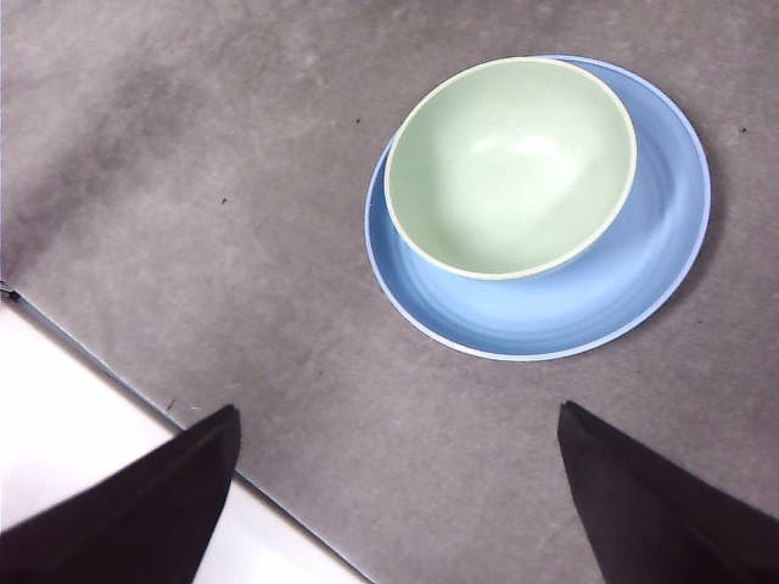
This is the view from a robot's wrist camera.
Turning the image 90 degrees clockwise, in which half would the bowl at x=509, y=173 land, top or bottom?
A) top
B) bottom
B) bottom
In a list sorted by decreasing x-coordinate, would an object exactly at the image centre come before or after the plate at x=572, y=309?
A) after
B) before
A) after
